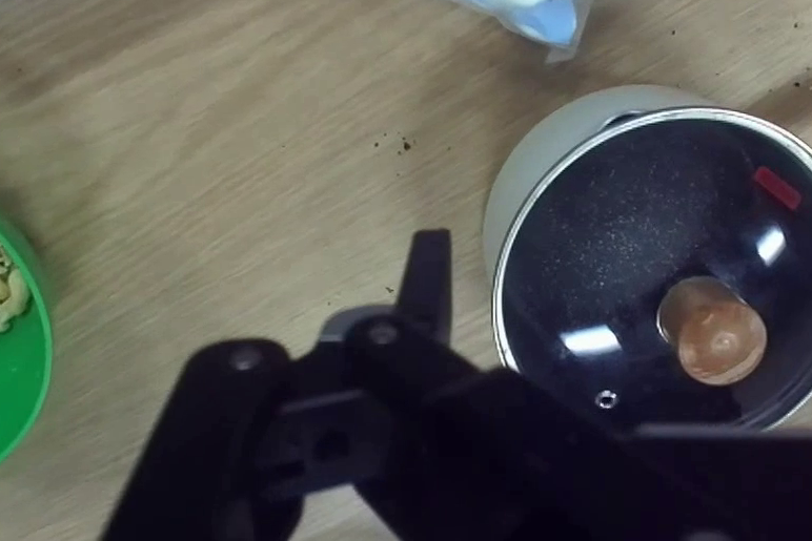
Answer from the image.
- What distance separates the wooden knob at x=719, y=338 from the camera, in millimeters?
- Depth: 291 millimeters.
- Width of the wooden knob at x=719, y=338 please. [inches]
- Looks like 1.3 inches.
